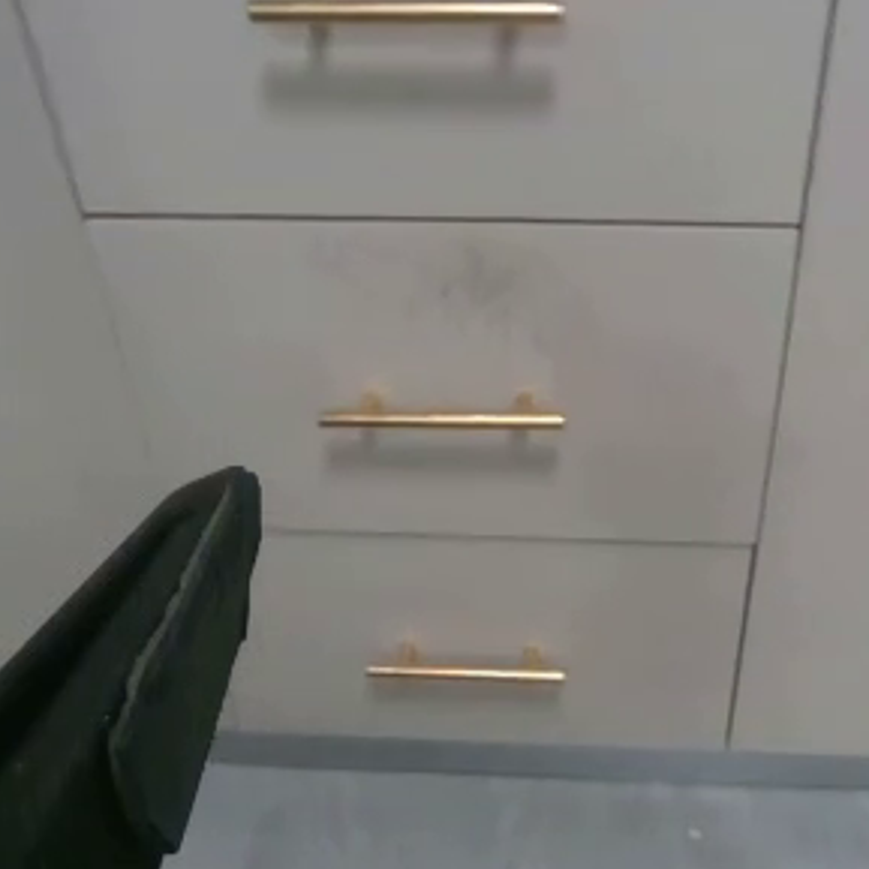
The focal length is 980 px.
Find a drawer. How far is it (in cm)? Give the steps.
Location: (626, 115)
Endpoints: (55, 103), (813, 103)
Apparent size = 813 - 55 = 758 px
Real size ≈ 39.2 cm
Distance from the camera = focal length × real size / apparent size = 980 × 39.2 / 758 = 50.7 cm
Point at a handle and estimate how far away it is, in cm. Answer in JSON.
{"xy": [407, 666], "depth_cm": 78.0}
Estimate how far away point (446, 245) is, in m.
0.554
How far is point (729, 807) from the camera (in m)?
0.856
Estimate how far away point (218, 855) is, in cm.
81.5
